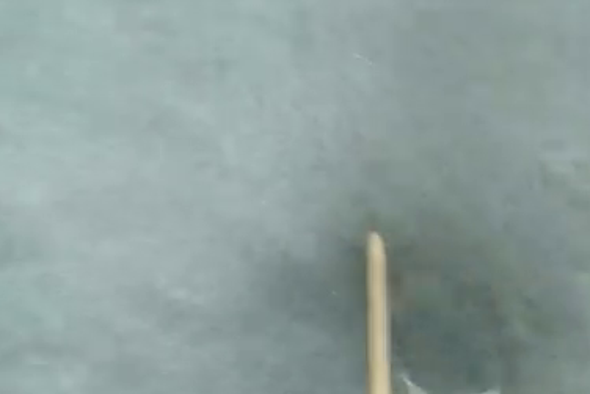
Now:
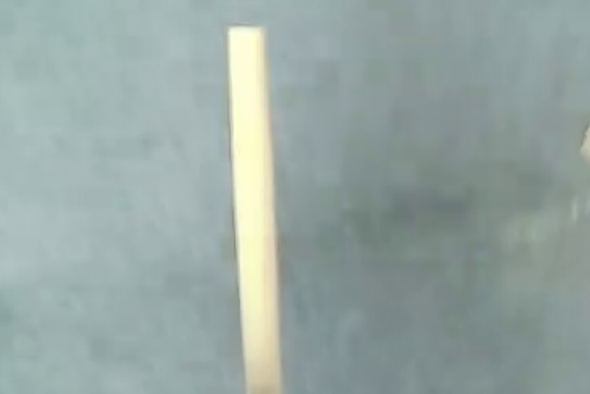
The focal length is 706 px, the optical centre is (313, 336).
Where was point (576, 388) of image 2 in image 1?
out of view
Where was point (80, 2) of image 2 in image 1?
out of view
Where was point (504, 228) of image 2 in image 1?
out of view
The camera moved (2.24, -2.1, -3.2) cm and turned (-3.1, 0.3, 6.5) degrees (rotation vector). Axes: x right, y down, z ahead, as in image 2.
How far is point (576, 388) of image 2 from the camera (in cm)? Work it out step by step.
Same point in image 1: out of view, so can't triangulate
Depth: about 24.8 cm
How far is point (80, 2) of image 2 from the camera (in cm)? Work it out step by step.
Same point in image 1: out of view, so can't triangulate
Depth: about 25.0 cm
